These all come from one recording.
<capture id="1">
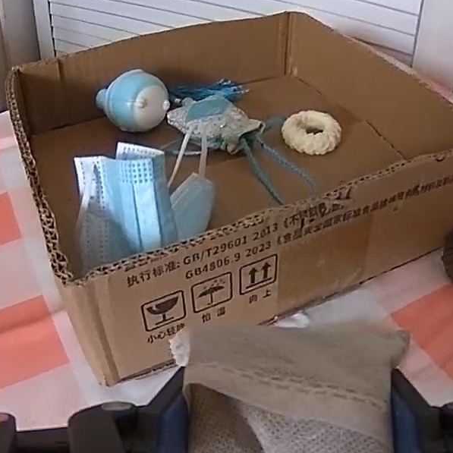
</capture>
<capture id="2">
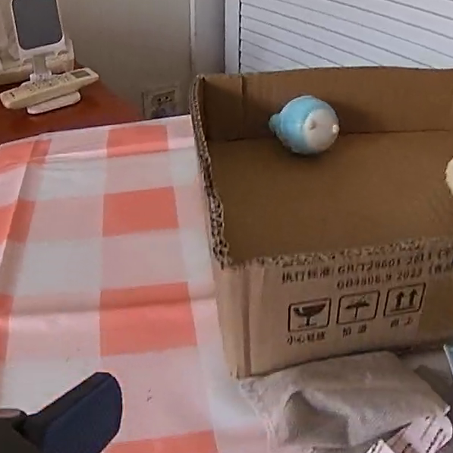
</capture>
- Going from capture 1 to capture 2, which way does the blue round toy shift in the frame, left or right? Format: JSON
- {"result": "right"}
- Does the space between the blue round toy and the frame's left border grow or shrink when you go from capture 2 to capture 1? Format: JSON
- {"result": "shrink"}
